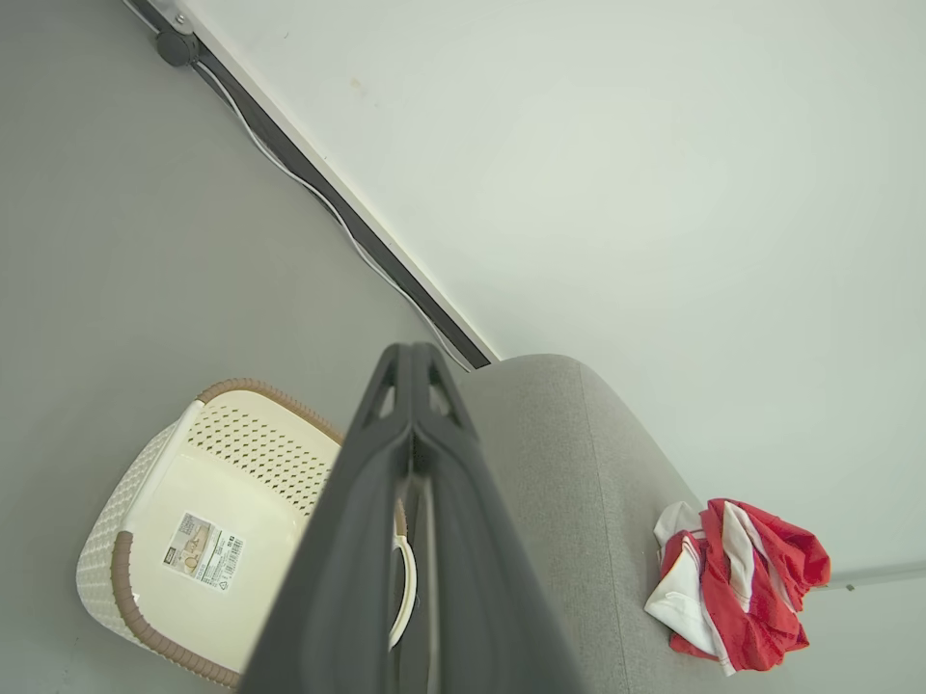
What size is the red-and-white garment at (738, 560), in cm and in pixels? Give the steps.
Physical span ≈ 16.7 cm
Edges: (707, 657), (756, 508)
Span in pixels = sqrt((756 - 707)^2 + (657 - 508)^2) = 157 px
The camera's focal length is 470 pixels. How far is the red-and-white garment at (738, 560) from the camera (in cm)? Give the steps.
Depth = focal length * physical span / span in pixels = 470 * 16.7 / 157 = 50.0 cm
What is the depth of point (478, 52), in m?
0.669
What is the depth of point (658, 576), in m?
0.522
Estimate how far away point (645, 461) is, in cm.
66.6
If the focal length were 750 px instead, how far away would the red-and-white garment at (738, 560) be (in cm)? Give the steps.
Depth = focal length * physical span / span in pixels = 750 * 16.7 / 157 = 79.8 cm
